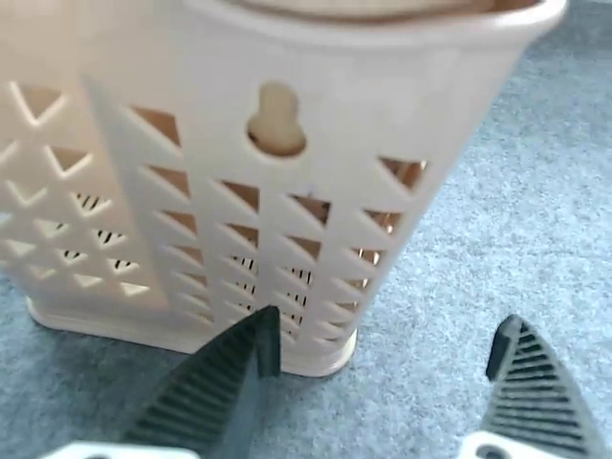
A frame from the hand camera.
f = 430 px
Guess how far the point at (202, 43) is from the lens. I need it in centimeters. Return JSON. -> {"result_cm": 6.6}
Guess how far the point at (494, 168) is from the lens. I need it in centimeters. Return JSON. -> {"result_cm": 27.4}
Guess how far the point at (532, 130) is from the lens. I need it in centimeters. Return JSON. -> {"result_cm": 30.3}
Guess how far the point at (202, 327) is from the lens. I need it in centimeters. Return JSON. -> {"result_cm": 16.5}
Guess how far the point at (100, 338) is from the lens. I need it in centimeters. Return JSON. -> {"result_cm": 17.9}
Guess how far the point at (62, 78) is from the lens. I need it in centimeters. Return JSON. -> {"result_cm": 7.6}
